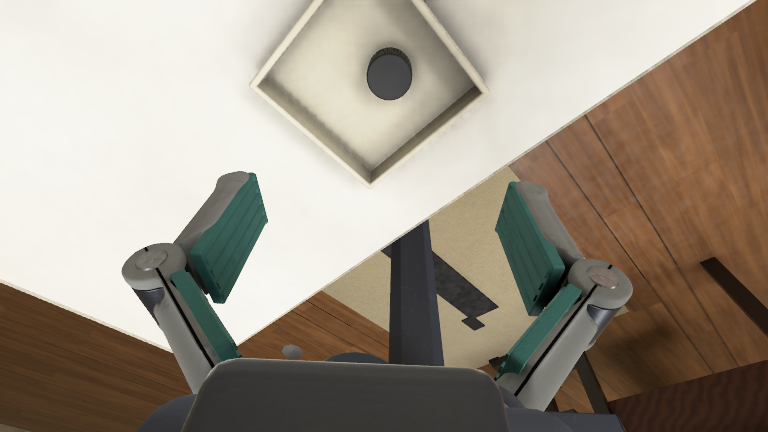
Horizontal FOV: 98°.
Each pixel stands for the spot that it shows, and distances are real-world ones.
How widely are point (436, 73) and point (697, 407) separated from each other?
73.00 inches

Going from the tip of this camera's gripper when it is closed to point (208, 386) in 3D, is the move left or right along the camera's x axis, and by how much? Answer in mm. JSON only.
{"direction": "left", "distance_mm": 17}

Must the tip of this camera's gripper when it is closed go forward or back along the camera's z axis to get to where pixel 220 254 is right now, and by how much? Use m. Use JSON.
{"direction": "back", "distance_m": 0.031}

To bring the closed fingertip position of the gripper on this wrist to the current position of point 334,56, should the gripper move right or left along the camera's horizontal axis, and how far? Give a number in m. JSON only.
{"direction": "left", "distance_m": 0.035}

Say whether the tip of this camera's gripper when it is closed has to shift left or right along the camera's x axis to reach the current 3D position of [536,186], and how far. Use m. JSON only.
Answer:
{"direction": "right", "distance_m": 0.057}

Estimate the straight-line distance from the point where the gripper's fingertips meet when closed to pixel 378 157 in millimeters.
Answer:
163

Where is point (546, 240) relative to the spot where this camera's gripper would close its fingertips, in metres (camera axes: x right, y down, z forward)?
(0.051, 0.014, -0.034)

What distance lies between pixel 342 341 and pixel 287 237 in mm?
1894

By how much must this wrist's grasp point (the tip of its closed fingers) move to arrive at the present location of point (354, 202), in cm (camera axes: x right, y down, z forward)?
(-2.8, -0.7, 19.4)

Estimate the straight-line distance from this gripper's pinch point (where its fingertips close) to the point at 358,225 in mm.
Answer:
215

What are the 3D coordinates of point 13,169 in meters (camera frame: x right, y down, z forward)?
(-0.353, -0.044, 0.320)

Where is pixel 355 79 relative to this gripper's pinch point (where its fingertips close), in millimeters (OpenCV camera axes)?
(-20, -96, 115)

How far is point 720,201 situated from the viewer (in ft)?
4.393

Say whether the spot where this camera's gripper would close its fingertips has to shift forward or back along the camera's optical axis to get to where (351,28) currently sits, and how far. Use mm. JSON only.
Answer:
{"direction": "forward", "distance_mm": 94}

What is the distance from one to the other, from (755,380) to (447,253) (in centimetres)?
123.8

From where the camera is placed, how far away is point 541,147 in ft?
3.997

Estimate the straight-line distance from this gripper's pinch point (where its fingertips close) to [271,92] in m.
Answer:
0.162

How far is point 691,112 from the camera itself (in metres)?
1.120

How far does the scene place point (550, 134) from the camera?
0.978 ft

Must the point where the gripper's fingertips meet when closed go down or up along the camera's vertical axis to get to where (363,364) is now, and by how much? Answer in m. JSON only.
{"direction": "down", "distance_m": 0.022}
